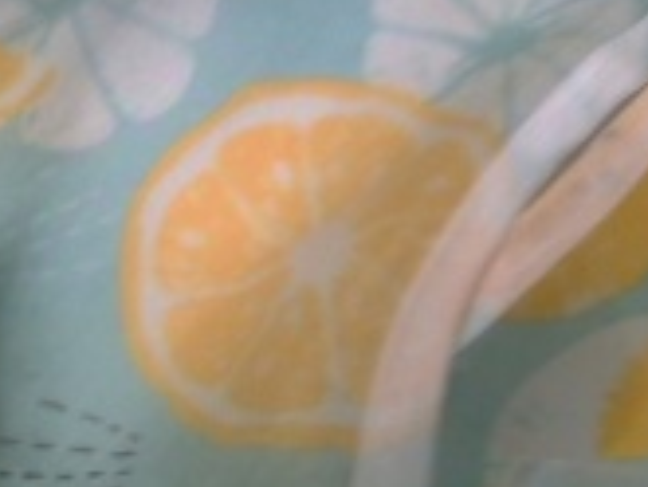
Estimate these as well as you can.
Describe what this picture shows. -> A blurry close-up shows a pale teal surface printed with orange slices and pale flower-like shapes, with a whitish, see-through strap looping across the right side.
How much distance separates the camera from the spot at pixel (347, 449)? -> about 0.099 metres
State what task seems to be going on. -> Unclear, possibly reaching for a strap
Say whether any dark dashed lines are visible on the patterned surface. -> Yes, there are dark dashed lines at the lower left.
